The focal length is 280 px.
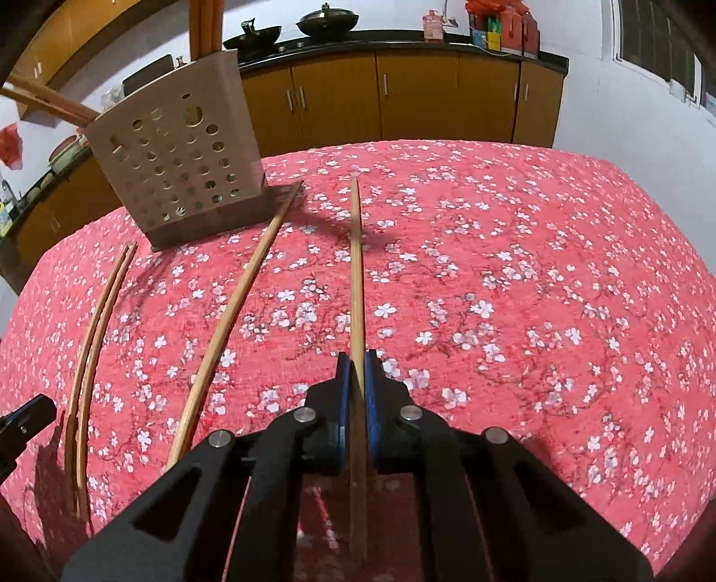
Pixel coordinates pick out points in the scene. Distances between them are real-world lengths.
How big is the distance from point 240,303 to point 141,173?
5.47 inches

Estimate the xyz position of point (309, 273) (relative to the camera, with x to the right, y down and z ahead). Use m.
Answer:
(-0.030, -0.011, 0.173)

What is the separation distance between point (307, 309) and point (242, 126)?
0.142m

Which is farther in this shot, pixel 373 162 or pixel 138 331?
pixel 373 162

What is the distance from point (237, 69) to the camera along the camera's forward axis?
14.1 cm

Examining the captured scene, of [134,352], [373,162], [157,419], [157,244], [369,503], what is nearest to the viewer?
[369,503]

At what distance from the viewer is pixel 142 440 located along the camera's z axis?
0.341 feet

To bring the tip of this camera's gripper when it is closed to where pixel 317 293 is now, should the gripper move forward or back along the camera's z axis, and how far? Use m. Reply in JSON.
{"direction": "forward", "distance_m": 0.033}

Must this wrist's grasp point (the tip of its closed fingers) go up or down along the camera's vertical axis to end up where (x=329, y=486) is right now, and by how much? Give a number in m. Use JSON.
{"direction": "down", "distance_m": 0.046}

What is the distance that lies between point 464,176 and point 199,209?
0.246 metres

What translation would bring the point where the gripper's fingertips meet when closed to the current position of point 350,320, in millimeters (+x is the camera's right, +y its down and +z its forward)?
(-5, -21, 19)

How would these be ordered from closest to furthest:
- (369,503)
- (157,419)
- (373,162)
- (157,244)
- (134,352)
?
(369,503) → (157,419) → (134,352) → (157,244) → (373,162)

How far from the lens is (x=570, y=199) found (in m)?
0.218

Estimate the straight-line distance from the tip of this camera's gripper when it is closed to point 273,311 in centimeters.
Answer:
6.2

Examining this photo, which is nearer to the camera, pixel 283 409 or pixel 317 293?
pixel 283 409

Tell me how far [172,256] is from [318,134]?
3.956ft

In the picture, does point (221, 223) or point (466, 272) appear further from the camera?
point (221, 223)

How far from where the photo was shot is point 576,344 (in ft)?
0.398

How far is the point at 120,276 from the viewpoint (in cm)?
19.2

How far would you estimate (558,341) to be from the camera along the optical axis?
0.124m

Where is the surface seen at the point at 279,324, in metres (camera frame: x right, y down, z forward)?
(-0.044, 0.019, 0.150)

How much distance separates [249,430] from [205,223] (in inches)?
6.86

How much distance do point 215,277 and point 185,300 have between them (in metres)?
0.028

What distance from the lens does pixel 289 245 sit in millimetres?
192

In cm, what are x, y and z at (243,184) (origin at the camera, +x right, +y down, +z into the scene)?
(-8.8, -8.3, 19.0)

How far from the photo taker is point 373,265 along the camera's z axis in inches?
6.79

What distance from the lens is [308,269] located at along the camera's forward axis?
0.575 feet
